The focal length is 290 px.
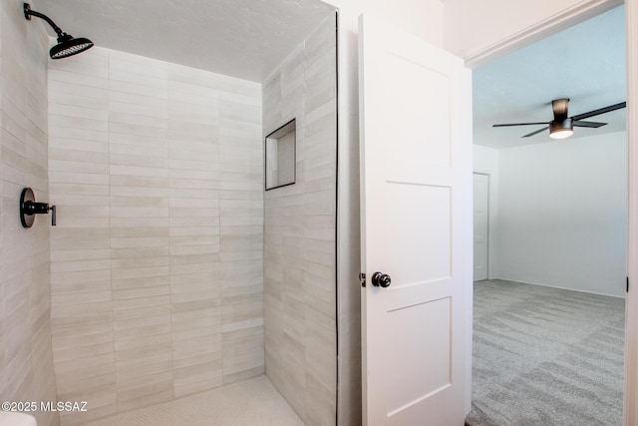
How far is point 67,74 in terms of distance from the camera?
1.69 metres

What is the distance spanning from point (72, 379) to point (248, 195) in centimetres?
153

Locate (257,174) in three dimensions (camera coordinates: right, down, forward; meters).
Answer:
(-0.48, -0.30, 2.22)

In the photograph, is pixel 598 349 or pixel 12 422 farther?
pixel 598 349

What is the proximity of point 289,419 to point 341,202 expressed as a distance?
54.5 inches

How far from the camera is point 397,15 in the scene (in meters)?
1.59

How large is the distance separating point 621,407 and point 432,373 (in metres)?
1.38

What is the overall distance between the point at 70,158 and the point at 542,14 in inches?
101

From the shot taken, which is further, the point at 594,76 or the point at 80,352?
the point at 594,76

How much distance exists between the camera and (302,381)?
1.72 metres

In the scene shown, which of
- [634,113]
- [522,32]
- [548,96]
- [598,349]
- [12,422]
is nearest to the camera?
[12,422]

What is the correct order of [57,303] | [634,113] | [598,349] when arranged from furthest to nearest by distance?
[598,349] → [57,303] → [634,113]

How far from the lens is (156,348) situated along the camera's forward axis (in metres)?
1.90

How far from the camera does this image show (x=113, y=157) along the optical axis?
5.86 ft

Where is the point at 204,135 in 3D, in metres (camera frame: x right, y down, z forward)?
(-0.82, -0.56, 2.05)

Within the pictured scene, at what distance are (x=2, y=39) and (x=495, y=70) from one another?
3172 mm

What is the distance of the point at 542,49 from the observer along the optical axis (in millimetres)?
2203

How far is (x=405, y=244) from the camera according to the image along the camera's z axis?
1357 millimetres

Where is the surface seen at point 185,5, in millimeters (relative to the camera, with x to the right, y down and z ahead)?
(-660, -1029, 1425)

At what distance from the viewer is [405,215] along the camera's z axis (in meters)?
1.36

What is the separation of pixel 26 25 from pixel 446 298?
2462mm

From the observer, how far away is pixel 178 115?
6.47 feet

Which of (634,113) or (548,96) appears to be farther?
(548,96)
